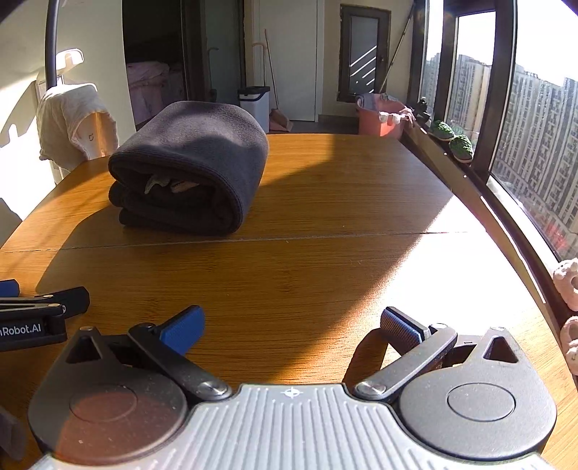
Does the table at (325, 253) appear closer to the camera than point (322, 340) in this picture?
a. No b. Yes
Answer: a
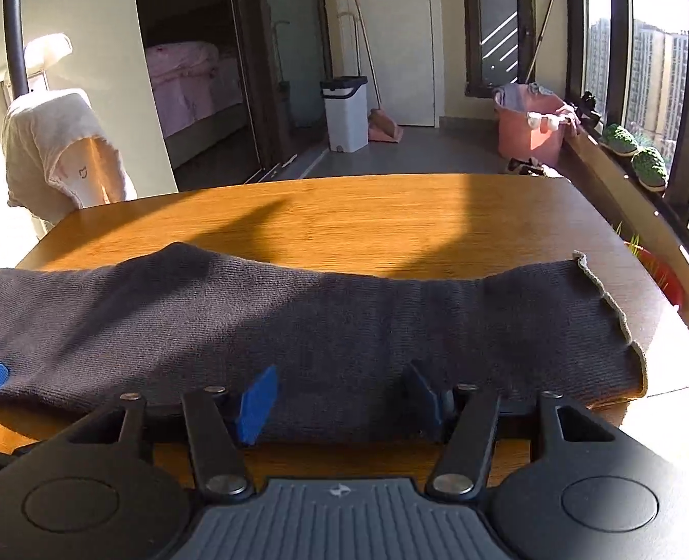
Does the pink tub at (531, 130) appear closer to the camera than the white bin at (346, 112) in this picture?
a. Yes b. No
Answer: a
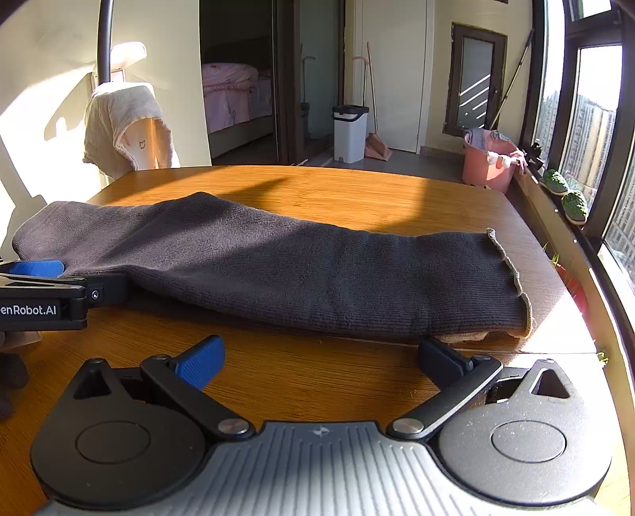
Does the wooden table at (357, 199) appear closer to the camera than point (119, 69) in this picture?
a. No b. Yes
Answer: b
